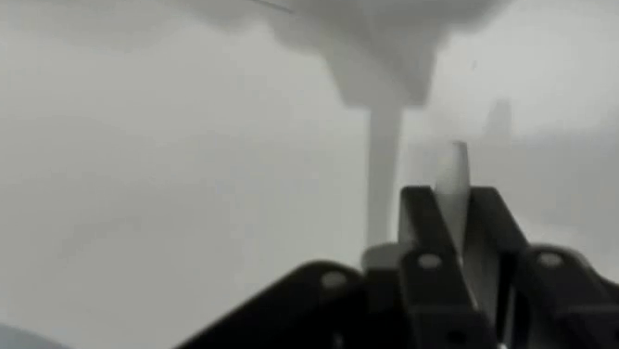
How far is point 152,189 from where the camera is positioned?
0.228 metres

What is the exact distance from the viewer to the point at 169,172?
22.3cm

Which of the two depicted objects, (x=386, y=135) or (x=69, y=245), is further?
(x=69, y=245)

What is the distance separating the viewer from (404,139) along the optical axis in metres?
0.214

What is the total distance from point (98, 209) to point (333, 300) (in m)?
0.141

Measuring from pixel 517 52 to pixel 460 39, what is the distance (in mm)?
18

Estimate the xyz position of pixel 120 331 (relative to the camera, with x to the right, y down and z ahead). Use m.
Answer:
(-0.073, 0.061, 0.267)

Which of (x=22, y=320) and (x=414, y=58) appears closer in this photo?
(x=414, y=58)

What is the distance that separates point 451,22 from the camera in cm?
19.1

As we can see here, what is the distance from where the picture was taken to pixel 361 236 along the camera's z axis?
0.778 ft

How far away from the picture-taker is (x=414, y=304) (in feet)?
0.360

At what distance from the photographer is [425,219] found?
0.150m

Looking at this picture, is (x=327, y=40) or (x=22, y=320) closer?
(x=327, y=40)

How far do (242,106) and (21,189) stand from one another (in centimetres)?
8.2

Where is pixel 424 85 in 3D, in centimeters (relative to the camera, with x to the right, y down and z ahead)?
(3.5, -2.7, 20.3)

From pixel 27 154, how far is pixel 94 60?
0.143 ft

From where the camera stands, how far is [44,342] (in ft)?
0.891

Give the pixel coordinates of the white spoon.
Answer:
(452, 163)
